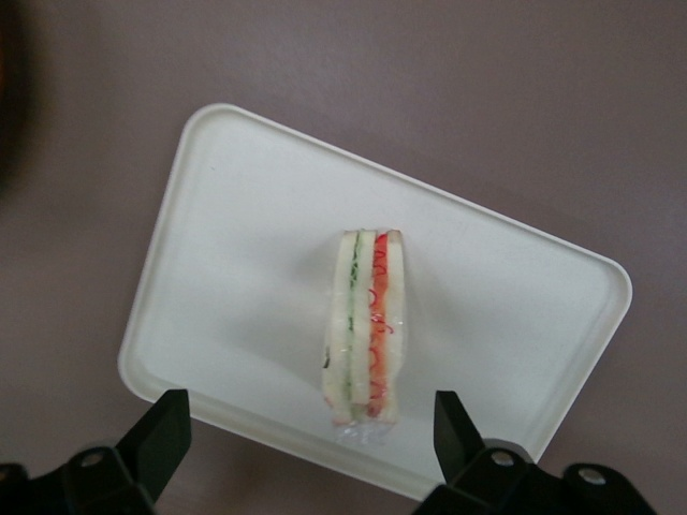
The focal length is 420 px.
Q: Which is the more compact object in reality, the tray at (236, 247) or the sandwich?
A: The sandwich.
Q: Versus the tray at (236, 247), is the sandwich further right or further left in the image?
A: Right.
